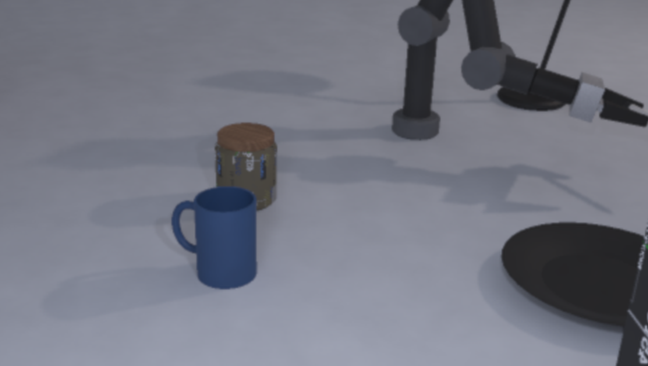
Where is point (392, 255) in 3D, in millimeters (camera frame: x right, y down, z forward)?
(86, 91, 940)

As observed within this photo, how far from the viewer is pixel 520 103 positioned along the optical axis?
4.842 ft

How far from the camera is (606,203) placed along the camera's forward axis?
43.11 inches

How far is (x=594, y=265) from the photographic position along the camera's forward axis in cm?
92.4

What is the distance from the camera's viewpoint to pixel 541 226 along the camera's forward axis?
974 millimetres

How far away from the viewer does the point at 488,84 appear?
114.3 centimetres

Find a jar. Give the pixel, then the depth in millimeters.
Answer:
[248, 160], 999 millimeters

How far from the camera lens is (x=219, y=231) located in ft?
2.71

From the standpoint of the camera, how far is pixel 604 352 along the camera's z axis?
77.1 cm

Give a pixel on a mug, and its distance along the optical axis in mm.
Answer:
(222, 235), 829 mm

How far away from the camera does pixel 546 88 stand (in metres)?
1.13

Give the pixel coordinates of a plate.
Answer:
(576, 267)
